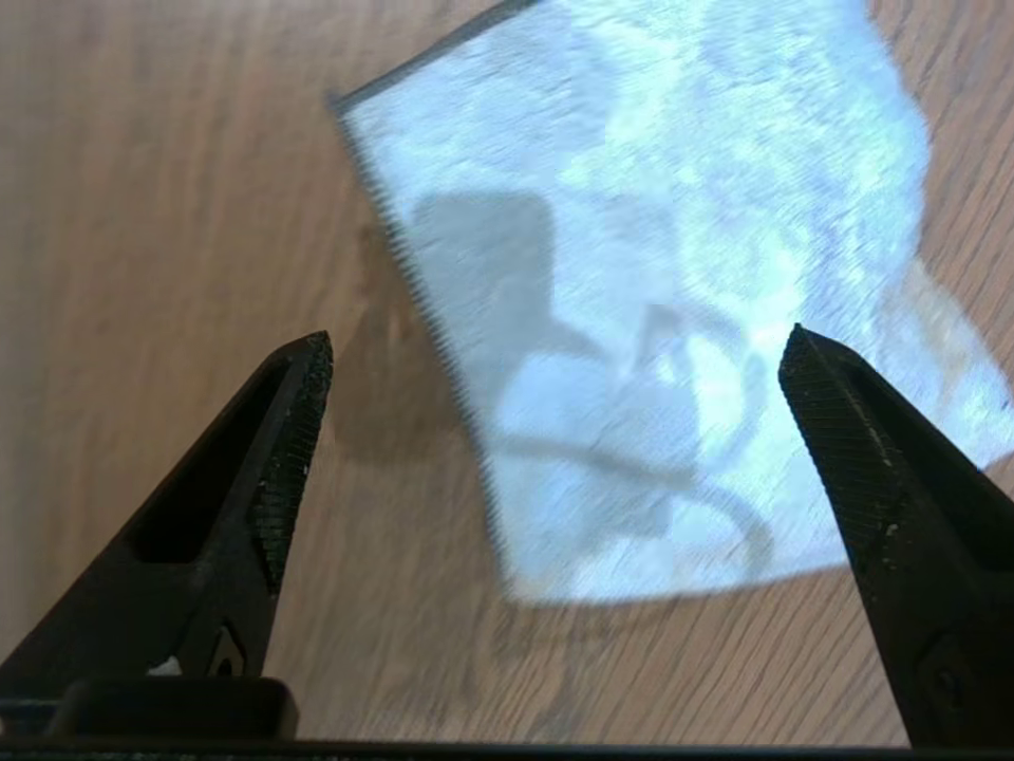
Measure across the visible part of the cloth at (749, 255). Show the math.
Real size ~ 17.3 cm
Edge pixels: (446, 363), (921, 195)
Size in the image = sqrt((921 - 446)**2 + (363 - 195)**2) = 504 px
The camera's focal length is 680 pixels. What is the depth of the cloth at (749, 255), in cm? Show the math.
Distance = focal length * real size / size in the image = 680 * 17.3 / 504 = 23.3 cm
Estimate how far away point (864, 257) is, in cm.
22.3
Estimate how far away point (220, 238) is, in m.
0.25
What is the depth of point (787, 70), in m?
0.21
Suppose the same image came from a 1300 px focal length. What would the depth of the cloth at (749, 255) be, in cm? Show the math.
Distance = focal length * real size / size in the image = 1300 * 17.3 / 504 = 44.6 cm
